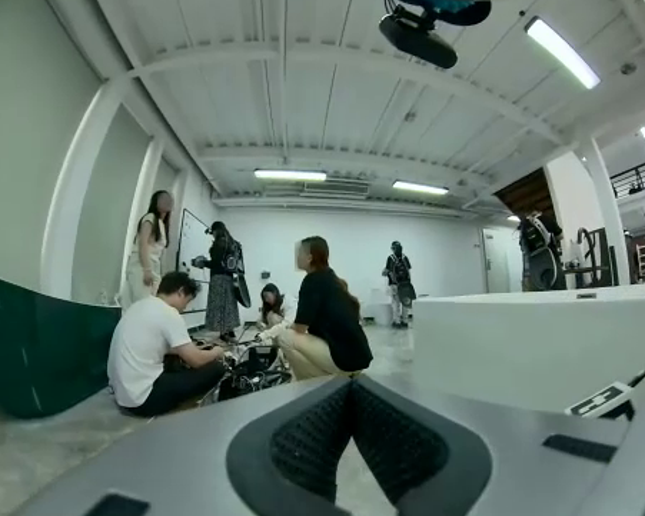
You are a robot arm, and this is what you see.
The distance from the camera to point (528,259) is 1.85 meters.
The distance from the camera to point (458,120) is 2.44 meters.
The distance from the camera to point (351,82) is 2.10 meters.
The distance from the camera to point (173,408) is 0.92 meters.
